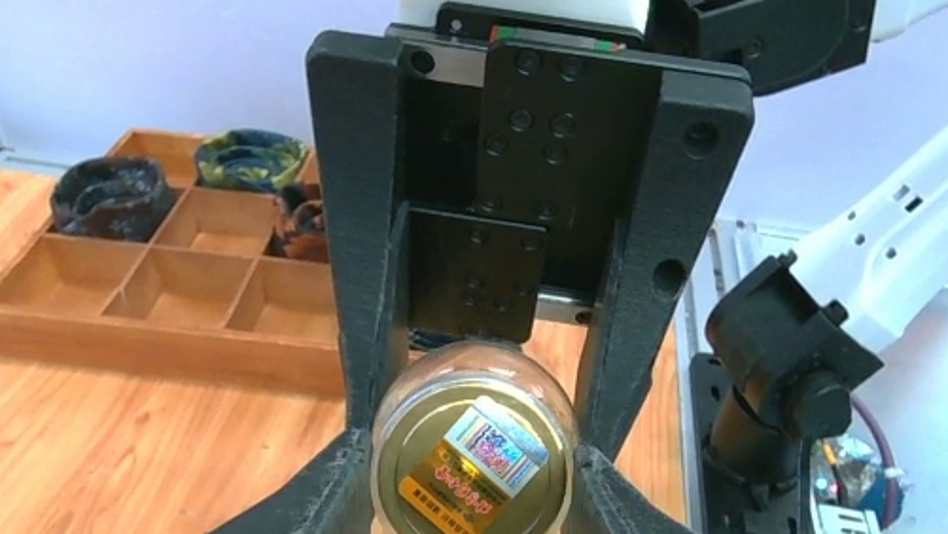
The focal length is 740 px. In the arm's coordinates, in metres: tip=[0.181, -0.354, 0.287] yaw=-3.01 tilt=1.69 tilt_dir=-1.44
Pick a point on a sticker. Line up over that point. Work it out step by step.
Sticker: pixel (489, 457)
Going straight down, the gripper lands at: (473, 456)
Error right in the picture ≈ 0.003 m
Error up in the picture ≈ -0.005 m
Picture right, in the arm's axes = (cos(yaw), sin(yaw)) = (cos(-3.01), sin(-3.01)) = (-0.991, -0.131)
Picture up, in the arm's axes = (-sin(yaw), cos(yaw)) = (0.131, -0.991)
Move = error right · picture right + error up · picture up = 0.003 · (-0.991, -0.131) + (-0.005) · (0.131, -0.991) = (-0.004, 0.005) m
Target = tip + move = (0.181, -0.354) + (-0.004, 0.005) = (0.177, -0.349) m
Distance to move = √((-0.004)² + 0.005²) = 0.006 m
Lined up to begin with (within 0.02 m)? 0.006 < 0.02, so yes
